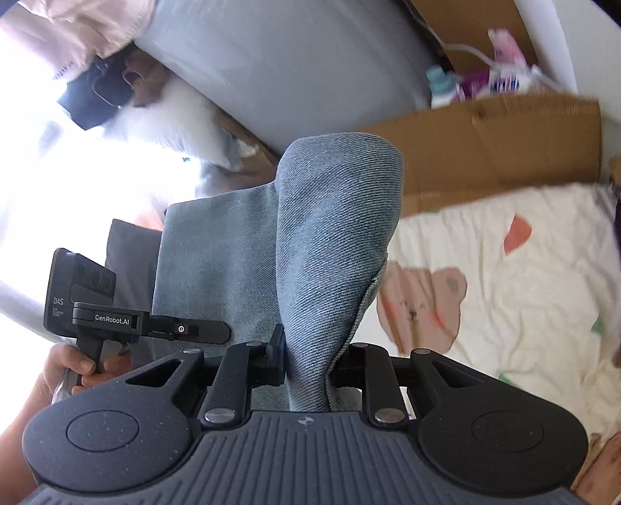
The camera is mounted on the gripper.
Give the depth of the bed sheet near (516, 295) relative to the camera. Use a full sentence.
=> The depth of the bed sheet near (516, 295) is 0.38 m.
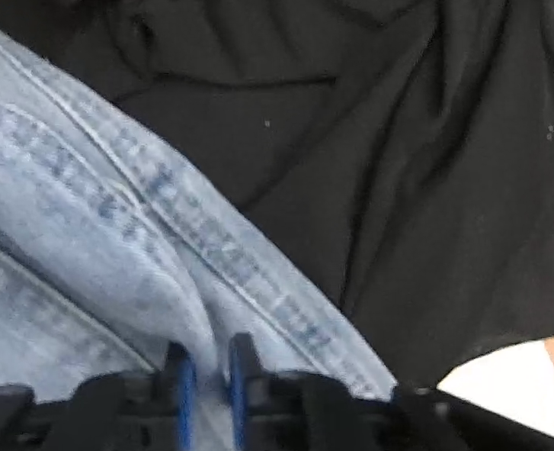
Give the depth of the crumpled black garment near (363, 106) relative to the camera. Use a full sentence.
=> The depth of the crumpled black garment near (363, 106) is 0.16 m.
